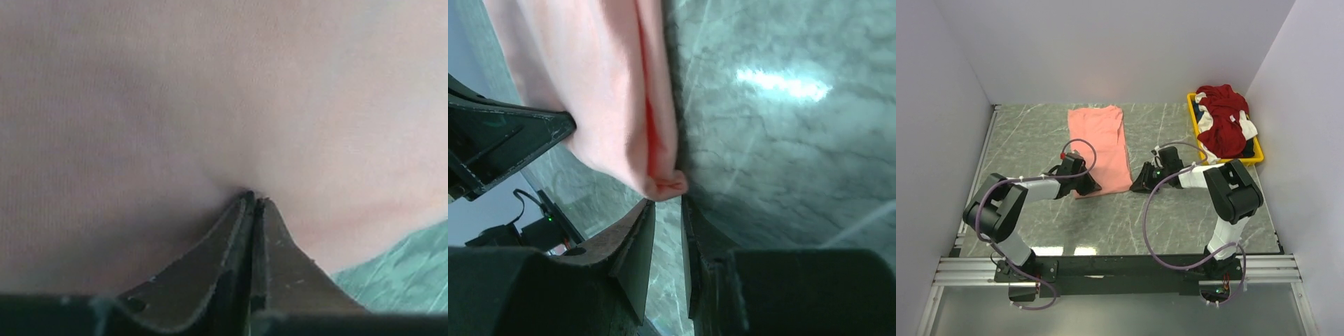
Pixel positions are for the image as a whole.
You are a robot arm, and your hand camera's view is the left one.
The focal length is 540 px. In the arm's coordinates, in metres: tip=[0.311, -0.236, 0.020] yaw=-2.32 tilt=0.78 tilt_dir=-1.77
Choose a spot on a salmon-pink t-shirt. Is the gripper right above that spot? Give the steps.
Salmon-pink t-shirt: at (182, 21)
Where the gripper would land: (248, 204)
Error right in the image ≈ -0.016 m
Error up in the image ≈ 0.055 m
Image right, in the arm's axes = (cos(yaw), sin(yaw)) = (cos(-2.32), sin(-2.32)) = (-0.681, -0.732)
Image up, in the arm's axes = (-sin(yaw), cos(yaw)) = (0.732, -0.681)
Move = error right * image right + error up * image up = -0.016 * (-0.681, -0.732) + 0.055 * (0.732, -0.681) = (0.051, -0.026) m
Target = tip + move = (0.311, -0.236) + (0.051, -0.026) = (0.362, -0.262) m
Length of the move = sqrt(0.051^2 + (-0.026)^2) = 0.057 m
Lined up (within 0.02 m)? 0.057 >= 0.02, so no
